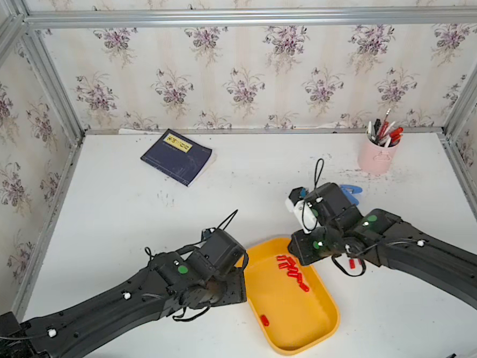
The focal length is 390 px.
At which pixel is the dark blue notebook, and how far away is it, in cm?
(185, 160), 114.1 cm
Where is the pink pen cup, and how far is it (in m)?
(373, 160), 1.076 m
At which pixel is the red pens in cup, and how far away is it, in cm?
(383, 132), 108.6 cm
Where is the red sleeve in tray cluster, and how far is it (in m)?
(285, 262), 0.944 m
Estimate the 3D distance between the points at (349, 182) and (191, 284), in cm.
66.3
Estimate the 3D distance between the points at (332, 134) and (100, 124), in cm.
74.3
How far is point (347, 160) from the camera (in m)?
1.165
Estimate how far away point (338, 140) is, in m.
1.226
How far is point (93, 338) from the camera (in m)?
0.470
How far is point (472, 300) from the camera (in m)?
0.493
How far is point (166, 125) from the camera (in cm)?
123.8
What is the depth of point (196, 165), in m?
1.123
